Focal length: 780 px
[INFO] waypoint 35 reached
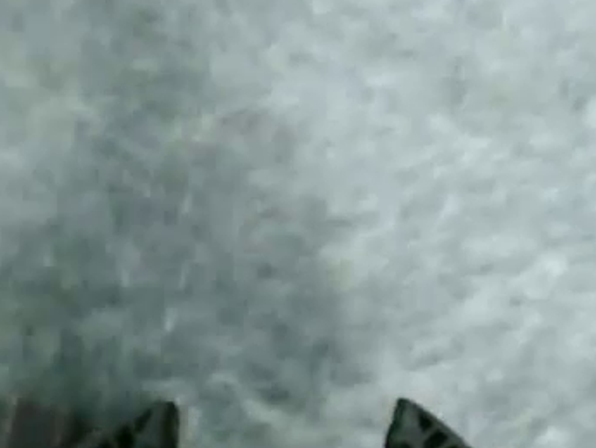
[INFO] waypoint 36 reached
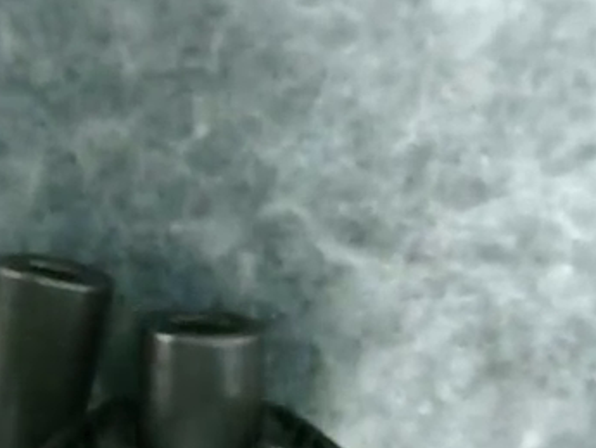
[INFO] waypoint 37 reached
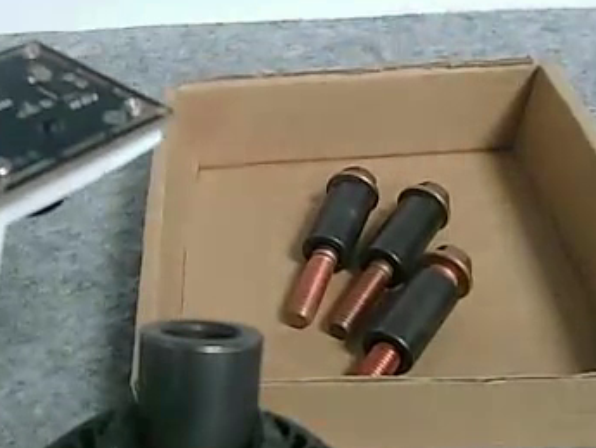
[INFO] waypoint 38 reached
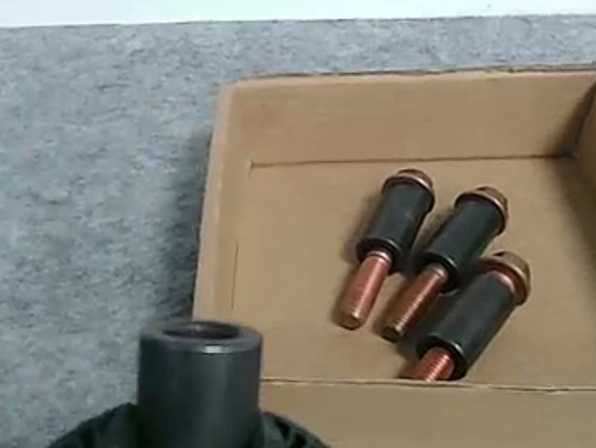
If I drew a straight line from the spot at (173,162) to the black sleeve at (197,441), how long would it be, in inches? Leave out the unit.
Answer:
10.0
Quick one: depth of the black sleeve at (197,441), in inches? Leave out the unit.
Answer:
4.3
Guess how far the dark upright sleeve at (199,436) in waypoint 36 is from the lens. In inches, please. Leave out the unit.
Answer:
4.1
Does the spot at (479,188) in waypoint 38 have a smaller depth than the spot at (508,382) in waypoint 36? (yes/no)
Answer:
No.
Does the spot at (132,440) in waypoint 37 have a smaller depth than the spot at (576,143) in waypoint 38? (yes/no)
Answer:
Yes.
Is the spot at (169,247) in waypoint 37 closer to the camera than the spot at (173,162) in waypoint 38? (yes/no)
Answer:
Yes.
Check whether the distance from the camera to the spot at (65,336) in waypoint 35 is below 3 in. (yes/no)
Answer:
No.
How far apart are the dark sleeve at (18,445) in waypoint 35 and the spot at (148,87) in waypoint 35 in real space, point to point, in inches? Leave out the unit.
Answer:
3.4
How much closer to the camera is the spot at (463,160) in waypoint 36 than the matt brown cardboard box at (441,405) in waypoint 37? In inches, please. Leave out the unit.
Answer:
3.9
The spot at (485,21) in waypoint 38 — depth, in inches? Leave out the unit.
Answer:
17.7
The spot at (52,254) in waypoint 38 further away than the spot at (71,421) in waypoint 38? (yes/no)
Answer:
Yes.
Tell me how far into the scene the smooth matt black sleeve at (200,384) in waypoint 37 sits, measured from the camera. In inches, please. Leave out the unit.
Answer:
4.2
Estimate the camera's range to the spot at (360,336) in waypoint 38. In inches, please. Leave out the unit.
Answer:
10.5
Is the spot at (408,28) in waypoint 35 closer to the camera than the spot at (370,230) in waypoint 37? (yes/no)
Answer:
Yes.
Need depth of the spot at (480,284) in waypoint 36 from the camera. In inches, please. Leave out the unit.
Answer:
4.6
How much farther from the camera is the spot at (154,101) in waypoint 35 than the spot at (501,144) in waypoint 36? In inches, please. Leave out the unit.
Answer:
2.7
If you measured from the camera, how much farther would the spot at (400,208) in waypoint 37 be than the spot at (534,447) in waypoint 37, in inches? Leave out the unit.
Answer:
2.5
